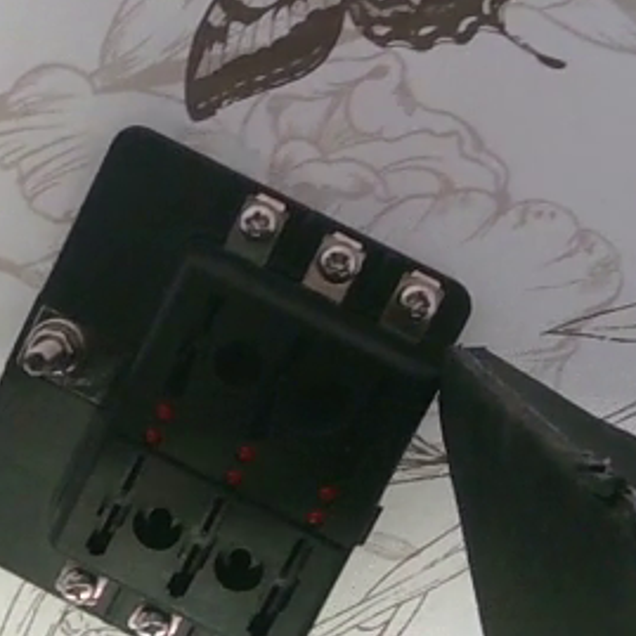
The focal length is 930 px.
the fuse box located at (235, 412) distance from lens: 153 millimetres
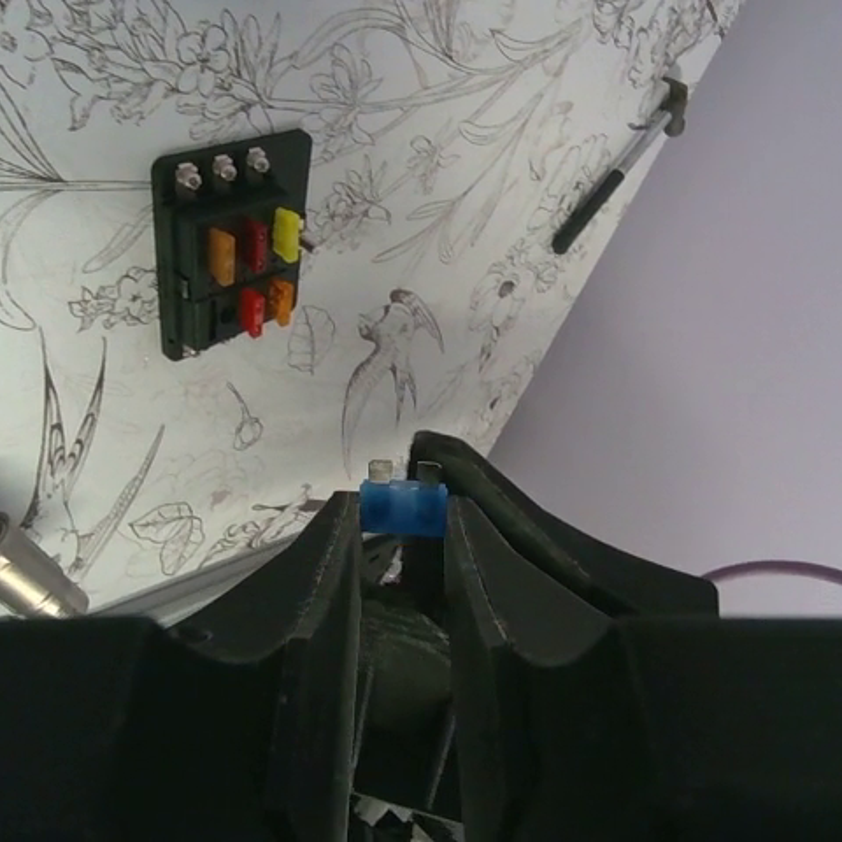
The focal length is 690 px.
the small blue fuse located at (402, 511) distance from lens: 149 millimetres
